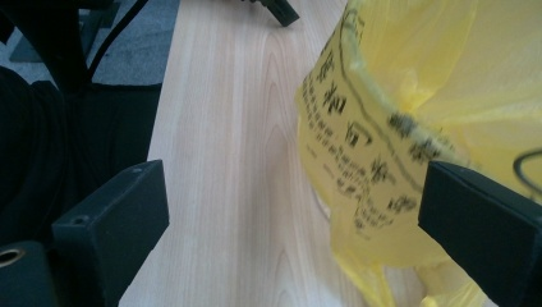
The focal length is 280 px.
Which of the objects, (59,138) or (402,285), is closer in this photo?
(402,285)

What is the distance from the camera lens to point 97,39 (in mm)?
1228

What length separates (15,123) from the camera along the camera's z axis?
299 millimetres

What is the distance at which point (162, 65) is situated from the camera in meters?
1.195

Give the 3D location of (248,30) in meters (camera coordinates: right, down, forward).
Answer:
(-0.028, -0.165, 0.368)

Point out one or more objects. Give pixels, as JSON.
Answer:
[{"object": "bag", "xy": [409, 128]}]

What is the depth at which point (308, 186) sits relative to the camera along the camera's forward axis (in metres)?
0.266

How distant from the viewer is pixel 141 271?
0.222m

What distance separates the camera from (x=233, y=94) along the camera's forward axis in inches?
12.39

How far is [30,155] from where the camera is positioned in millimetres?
309

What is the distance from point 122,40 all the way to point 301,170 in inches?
52.11

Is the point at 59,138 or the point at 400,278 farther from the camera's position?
the point at 59,138

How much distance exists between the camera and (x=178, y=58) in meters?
0.338

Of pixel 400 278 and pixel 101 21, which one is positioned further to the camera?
pixel 101 21

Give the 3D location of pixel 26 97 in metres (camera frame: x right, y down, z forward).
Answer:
(-0.287, -0.067, 0.325)

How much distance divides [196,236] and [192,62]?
0.209m

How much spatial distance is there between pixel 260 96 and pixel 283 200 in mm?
125

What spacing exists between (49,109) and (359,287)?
419mm
